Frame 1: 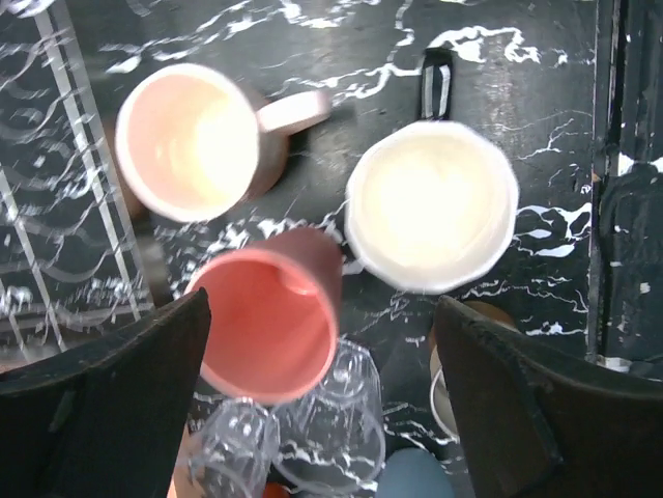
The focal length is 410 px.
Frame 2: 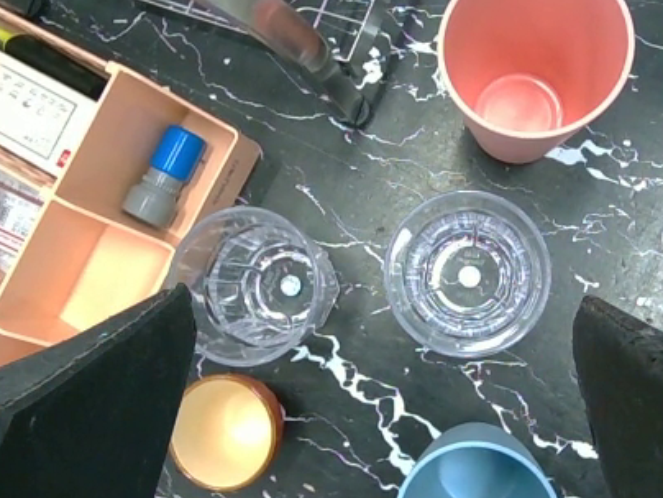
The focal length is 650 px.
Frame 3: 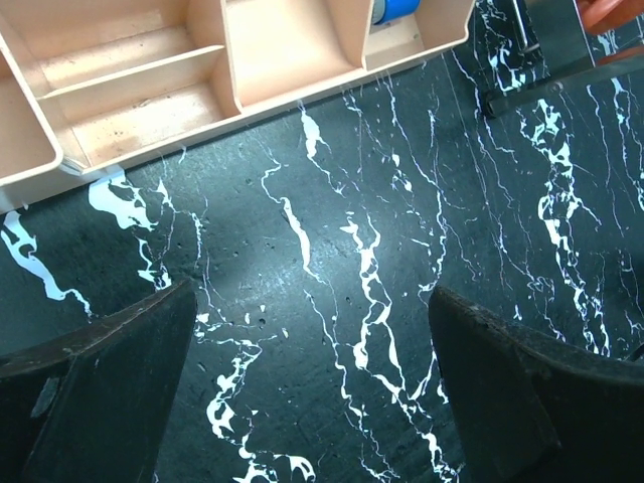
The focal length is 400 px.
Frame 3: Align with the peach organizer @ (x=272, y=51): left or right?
left
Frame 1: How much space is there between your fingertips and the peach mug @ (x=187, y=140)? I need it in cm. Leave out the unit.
18.5
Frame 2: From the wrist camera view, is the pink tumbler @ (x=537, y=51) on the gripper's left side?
No.
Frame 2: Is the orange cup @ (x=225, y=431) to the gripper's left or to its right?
left
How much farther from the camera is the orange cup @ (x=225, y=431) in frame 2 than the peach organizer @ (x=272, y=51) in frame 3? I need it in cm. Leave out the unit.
14.7
